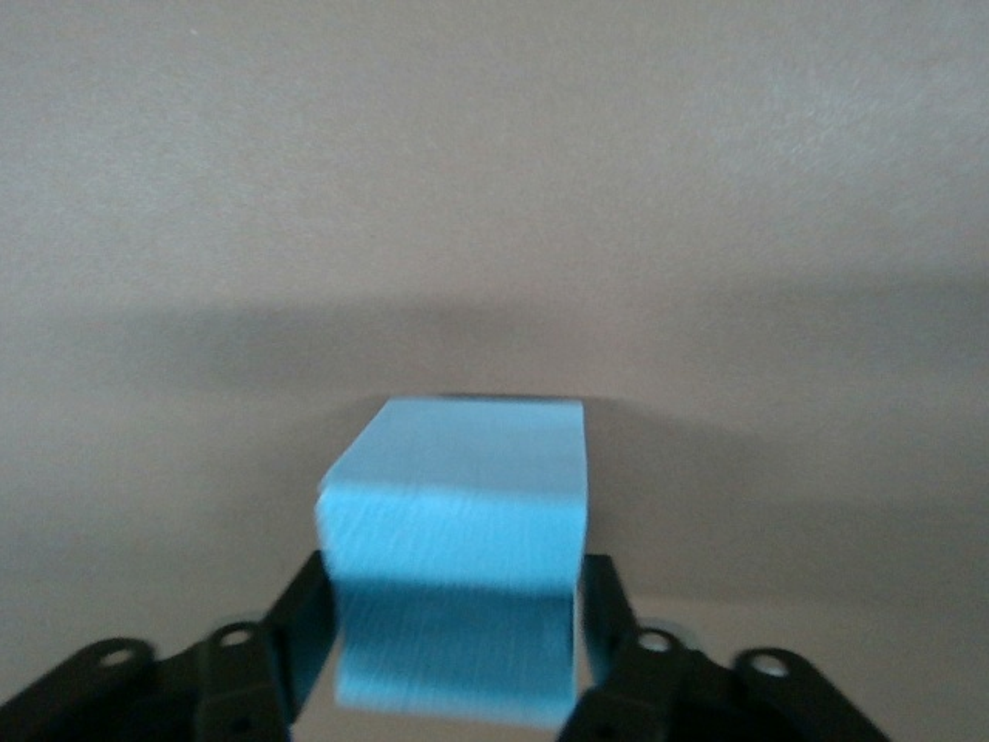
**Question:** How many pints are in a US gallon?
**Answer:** 8 pints

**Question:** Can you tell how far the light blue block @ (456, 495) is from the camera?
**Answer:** 0.131 m.

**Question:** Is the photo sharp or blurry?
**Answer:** Blurry

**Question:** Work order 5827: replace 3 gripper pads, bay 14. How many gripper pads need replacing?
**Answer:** 3 gripper pads

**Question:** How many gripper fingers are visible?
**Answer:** Two gripper fingers are visible.

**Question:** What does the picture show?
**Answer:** A light blue block sits between the two black fingers of a gripper, against a plain greyish surface.

